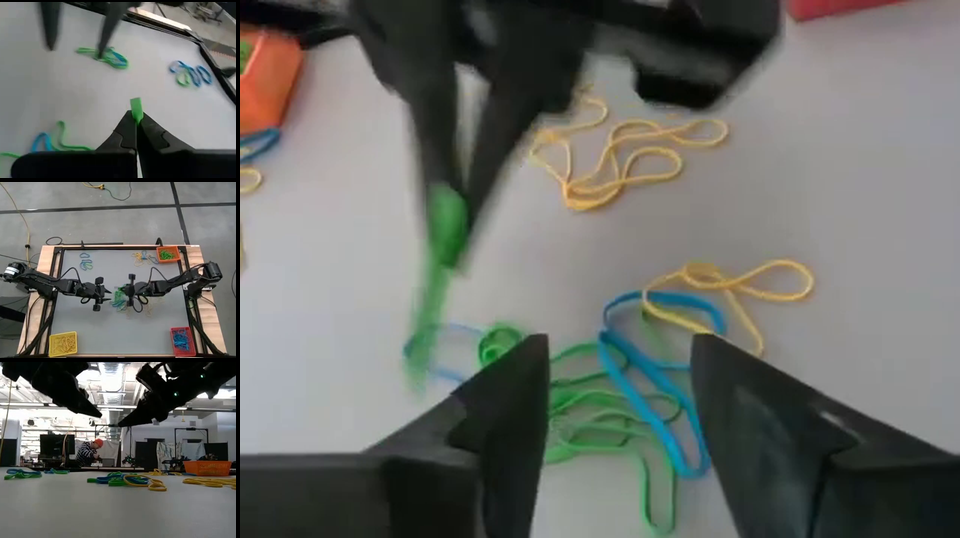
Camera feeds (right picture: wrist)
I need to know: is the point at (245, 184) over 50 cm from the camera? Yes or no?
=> No
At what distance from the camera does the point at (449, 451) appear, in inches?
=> ~2.3 in
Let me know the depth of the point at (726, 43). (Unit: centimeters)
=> ~15.0 cm
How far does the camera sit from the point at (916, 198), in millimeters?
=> ~299 mm
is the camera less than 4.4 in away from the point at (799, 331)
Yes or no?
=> No
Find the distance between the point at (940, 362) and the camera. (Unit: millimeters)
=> ~239 mm
